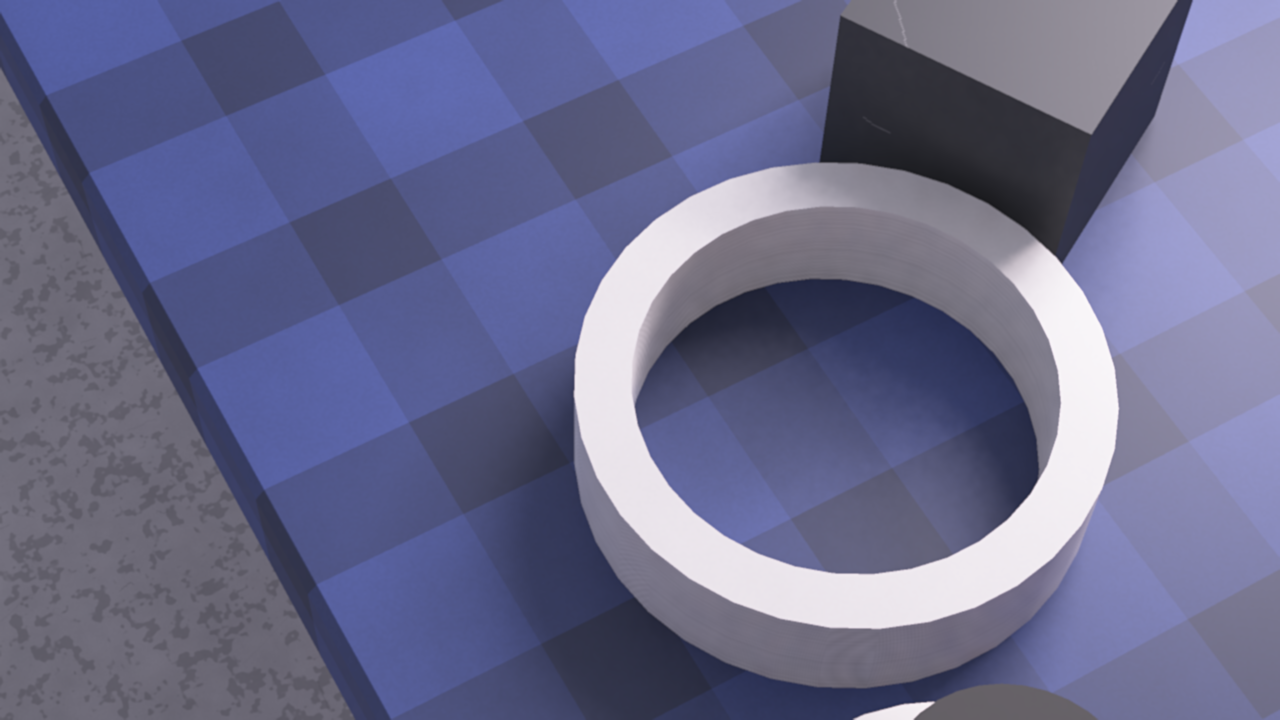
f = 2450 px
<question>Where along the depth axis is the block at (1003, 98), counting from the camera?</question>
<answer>435 mm, roughly.</answer>
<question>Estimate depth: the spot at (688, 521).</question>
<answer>I'd estimate 417 mm.</answer>
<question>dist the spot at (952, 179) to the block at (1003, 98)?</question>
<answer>About 29 mm.</answer>
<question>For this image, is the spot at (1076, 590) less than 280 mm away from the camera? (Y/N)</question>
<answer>N</answer>
